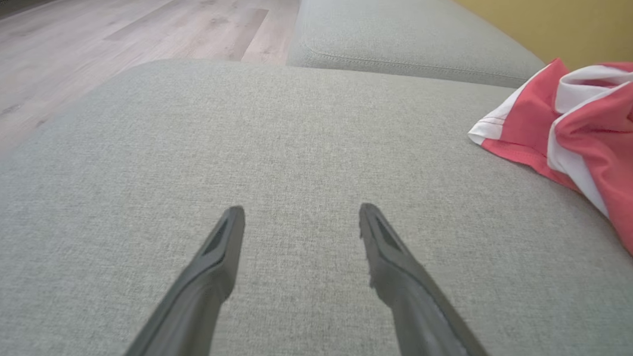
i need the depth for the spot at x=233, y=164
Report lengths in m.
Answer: Close to 0.216 meters.
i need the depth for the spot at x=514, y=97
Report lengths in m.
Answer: Close to 0.253 meters.
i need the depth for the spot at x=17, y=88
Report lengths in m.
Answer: Close to 0.965 meters.
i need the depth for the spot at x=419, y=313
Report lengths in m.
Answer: Close to 0.066 meters.
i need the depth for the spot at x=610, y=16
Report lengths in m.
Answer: Close to 0.548 meters.
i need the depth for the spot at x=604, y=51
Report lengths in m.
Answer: Close to 0.558 meters.
